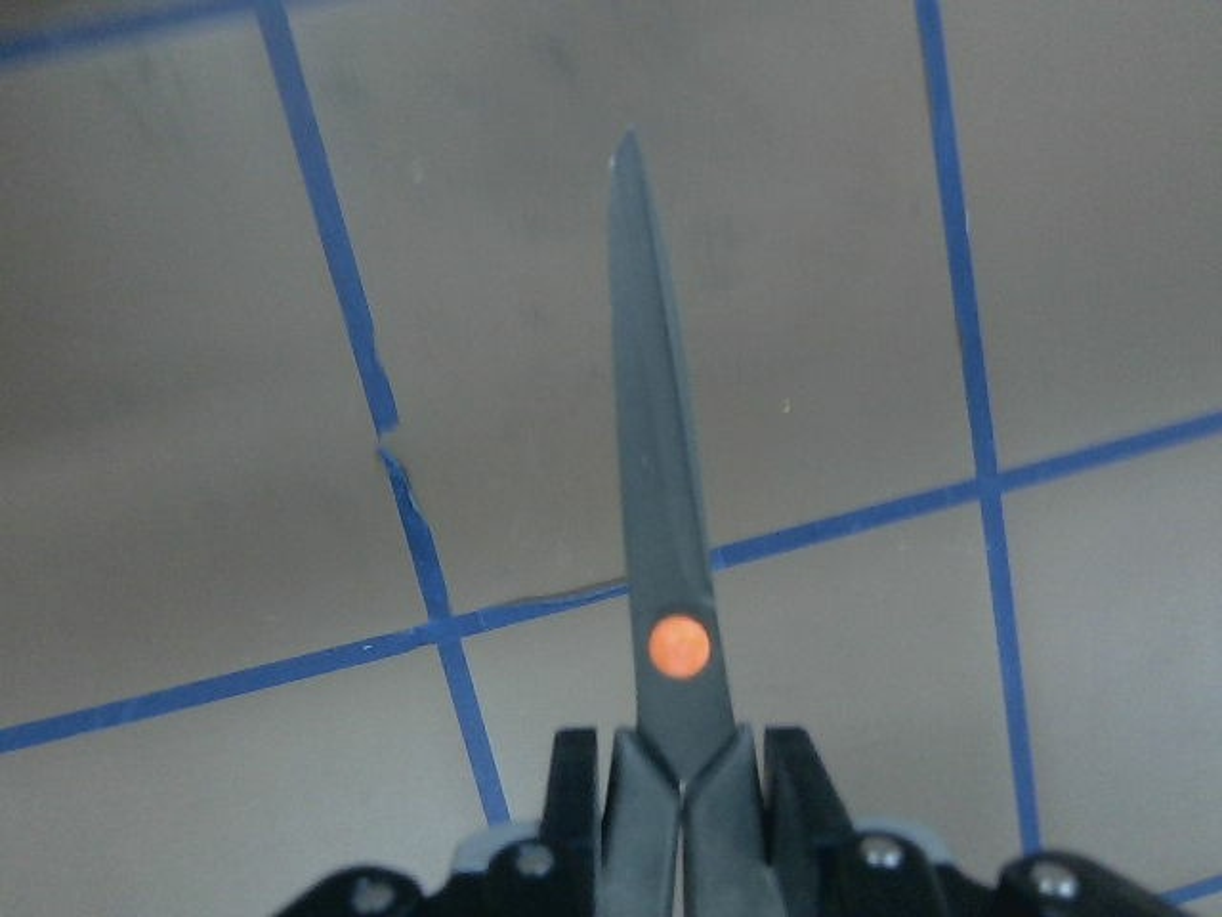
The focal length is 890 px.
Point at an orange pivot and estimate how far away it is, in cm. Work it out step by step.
Position in the image: (680, 648)
Edge pixels: (651, 632), (707, 661)
Size in the image = √((707 − 651)² + (661 − 632)²) = 63 px
Physical size ≈ 1.0 cm
Depth = focal length × physical size / size in the image = 890 × 1.0 / 63 = 14.1 cm
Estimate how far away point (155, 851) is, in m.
0.36
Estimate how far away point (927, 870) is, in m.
0.11
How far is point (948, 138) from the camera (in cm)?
35.0
